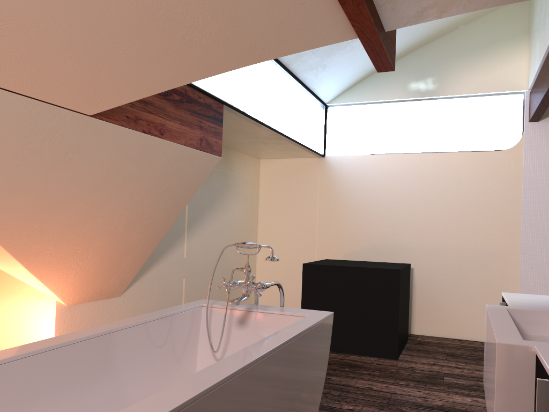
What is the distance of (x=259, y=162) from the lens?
5.73 meters

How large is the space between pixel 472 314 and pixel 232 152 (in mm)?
2988

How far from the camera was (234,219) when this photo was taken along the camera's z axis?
515 centimetres

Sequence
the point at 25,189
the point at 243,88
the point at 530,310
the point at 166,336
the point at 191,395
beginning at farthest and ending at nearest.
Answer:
1. the point at 243,88
2. the point at 166,336
3. the point at 25,189
4. the point at 530,310
5. the point at 191,395

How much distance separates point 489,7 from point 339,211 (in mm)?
2948

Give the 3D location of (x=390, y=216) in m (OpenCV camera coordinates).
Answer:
(1.26, -0.09, 5.14)

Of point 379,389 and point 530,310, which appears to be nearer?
point 530,310

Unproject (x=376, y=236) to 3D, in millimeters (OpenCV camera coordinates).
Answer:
(1116, 129, 5189)

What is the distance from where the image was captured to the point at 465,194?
16.0 feet

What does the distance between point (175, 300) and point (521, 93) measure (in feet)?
12.8

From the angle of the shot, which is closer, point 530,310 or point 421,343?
point 530,310

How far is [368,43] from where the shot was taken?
2.41 metres

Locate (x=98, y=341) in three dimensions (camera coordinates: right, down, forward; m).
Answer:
(-0.70, 0.46, 1.90)

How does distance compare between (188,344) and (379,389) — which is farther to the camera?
(379,389)

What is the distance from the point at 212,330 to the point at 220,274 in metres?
2.29

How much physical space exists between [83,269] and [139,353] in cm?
95

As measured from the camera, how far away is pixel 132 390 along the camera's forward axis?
2083mm

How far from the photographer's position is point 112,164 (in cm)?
239

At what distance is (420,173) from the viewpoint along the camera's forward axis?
5038mm

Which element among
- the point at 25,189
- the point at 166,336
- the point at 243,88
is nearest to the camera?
the point at 25,189

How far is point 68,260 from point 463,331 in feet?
12.8

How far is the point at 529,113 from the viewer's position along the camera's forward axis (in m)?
4.60

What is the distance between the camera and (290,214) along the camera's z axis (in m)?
5.57
